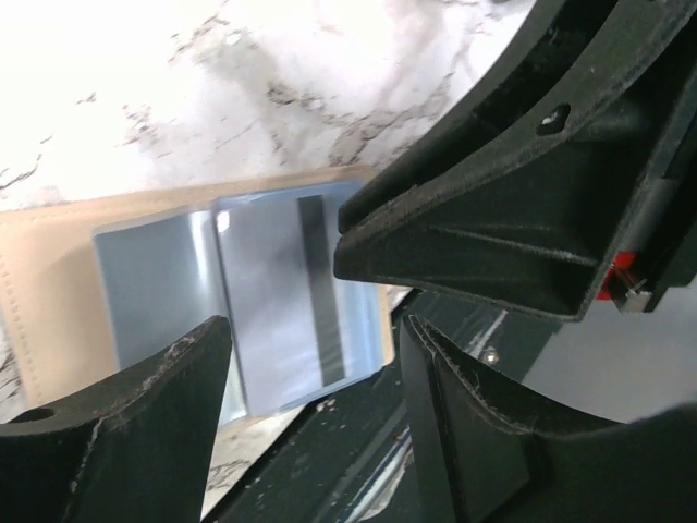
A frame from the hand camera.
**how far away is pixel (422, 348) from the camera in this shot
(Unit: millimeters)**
115 millimeters.

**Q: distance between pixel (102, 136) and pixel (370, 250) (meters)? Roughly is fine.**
0.10 meters.

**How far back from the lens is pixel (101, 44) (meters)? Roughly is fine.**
0.16 meters.

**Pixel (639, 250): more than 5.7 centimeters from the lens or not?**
Yes.

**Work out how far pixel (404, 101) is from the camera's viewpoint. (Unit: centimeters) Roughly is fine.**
25 centimeters.

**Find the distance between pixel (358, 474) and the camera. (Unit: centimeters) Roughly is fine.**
25 centimeters.

